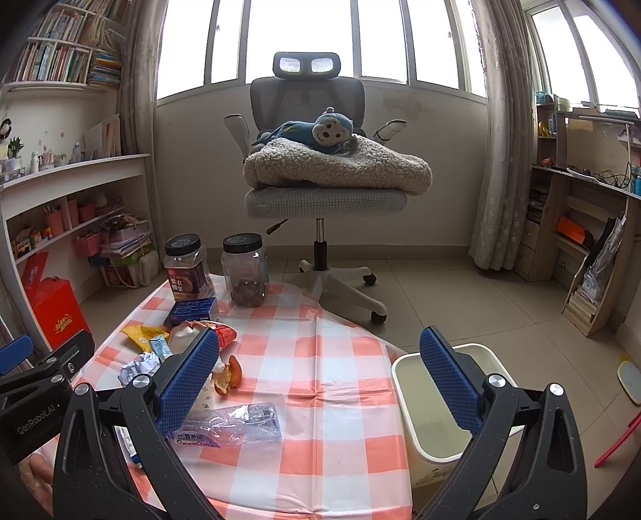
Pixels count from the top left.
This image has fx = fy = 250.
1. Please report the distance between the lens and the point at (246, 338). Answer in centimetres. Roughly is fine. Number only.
47
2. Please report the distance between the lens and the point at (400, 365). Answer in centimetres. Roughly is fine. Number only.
40
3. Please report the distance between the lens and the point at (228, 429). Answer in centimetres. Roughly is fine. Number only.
27
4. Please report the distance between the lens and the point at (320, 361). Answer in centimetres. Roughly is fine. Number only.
41
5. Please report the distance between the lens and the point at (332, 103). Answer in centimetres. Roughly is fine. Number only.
96
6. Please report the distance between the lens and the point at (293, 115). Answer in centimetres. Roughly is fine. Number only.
94
